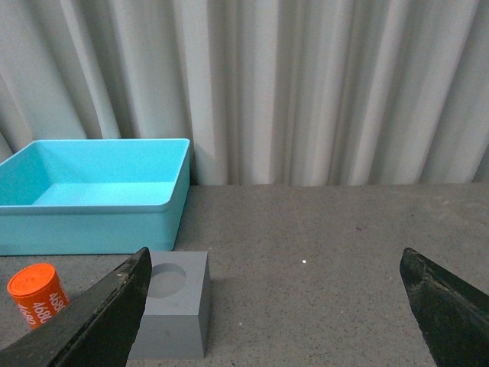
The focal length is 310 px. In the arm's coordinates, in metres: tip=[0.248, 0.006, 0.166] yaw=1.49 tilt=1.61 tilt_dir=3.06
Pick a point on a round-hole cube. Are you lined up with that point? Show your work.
Round-hole cube: at (179, 305)
Where the gripper would land if lowered vertically: below the image
Gap right in the image ~ -0.077 m
Gap up in the image ~ 0.135 m
Image right, in the arm's axes = (cos(yaw), sin(yaw)) = (cos(1.49), sin(1.49)) = (0.081, 0.997)
Image up, in the arm's axes = (-sin(yaw), cos(yaw)) = (-0.997, 0.081)
Move = gap right * image right + gap up * image up = -0.077 * (0.081, 0.997) + 0.135 * (-0.997, 0.081) = (-0.141, -0.066) m
Goal = tip + move = (0.248, 0.006) + (-0.141, -0.066) = (0.107, -0.060) m
Length of the move = sqrt((-0.141)**2 + (-0.066)**2) = 0.156 m
Lined up (within 0.02 m)? 0.156 >= 0.02, so no
